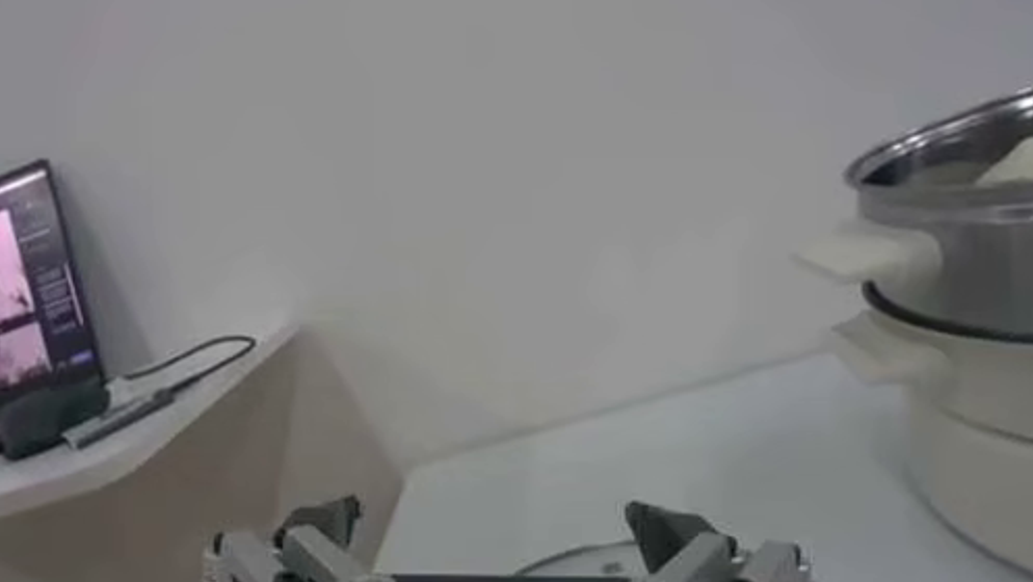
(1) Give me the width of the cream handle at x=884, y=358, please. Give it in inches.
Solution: 1.3in, roughly.
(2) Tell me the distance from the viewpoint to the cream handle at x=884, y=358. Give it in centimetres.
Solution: About 37.8cm.
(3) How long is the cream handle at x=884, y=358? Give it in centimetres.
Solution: close to 7.1cm
